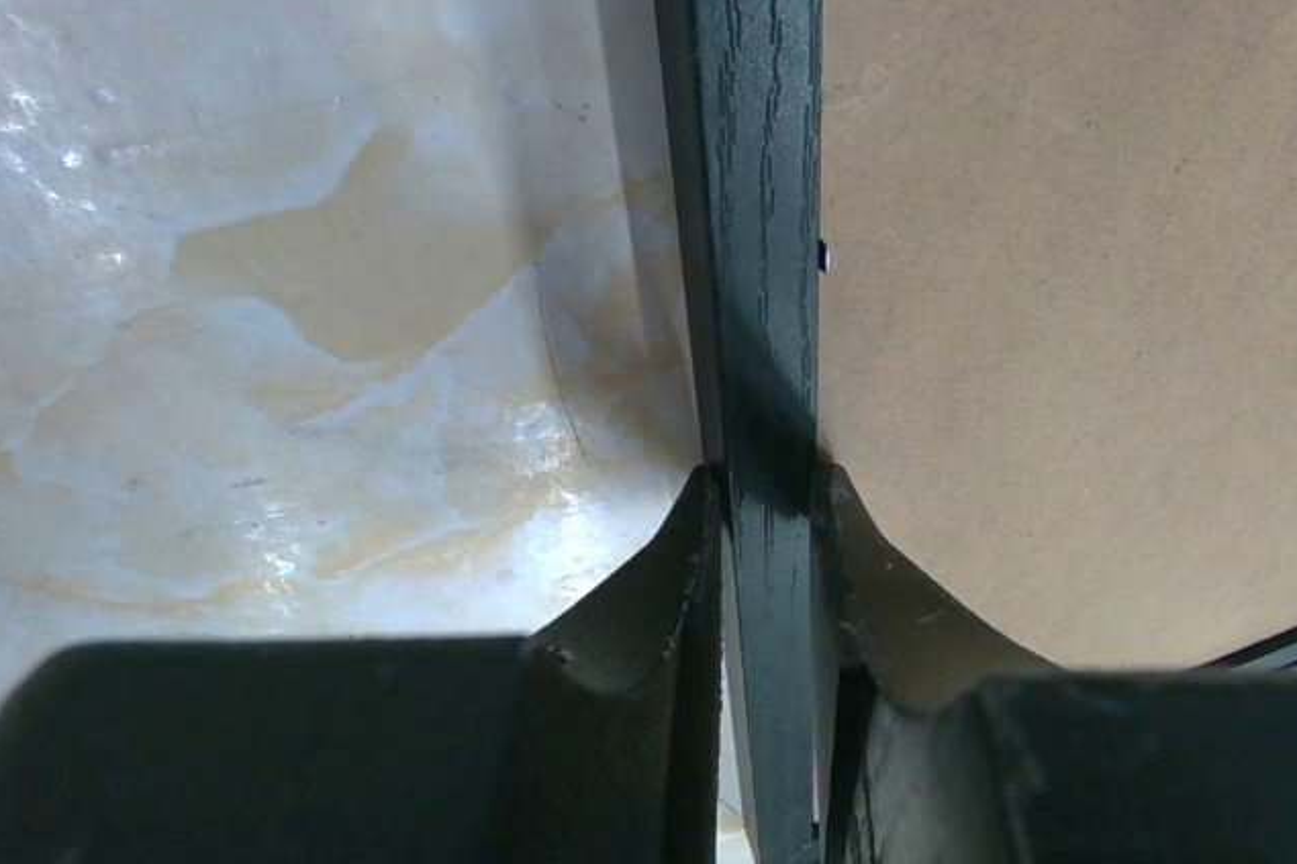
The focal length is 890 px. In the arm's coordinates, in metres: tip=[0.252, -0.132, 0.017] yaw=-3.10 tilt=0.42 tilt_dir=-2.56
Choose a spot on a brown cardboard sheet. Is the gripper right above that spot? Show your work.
Brown cardboard sheet: pixel (1224, 113)
Spot straight below the gripper: (762, 469)
Error right in the picture: about 0.071 m
Error up in the picture: about 0.056 m
Picture right, in the arm's axes = (cos(yaw), sin(yaw)) = (cos(-3.10), sin(-3.10)) = (-0.999, -0.042)
Picture up, in the arm's axes = (-sin(yaw), cos(yaw)) = (0.042, -0.999)
Move = error right * picture right + error up * picture up = 0.071 * (-0.999, -0.042) + 0.056 * (0.042, -0.999) = (-0.069, -0.059) m
Target = tip + move = (0.252, -0.132) + (-0.069, -0.059) = (0.183, -0.191) m
Length of the move = sqrt((-0.069)^2 + (-0.059)^2) = 0.091 m
Lined up (within 0.02 m)? 0.091 >= 0.02, so no
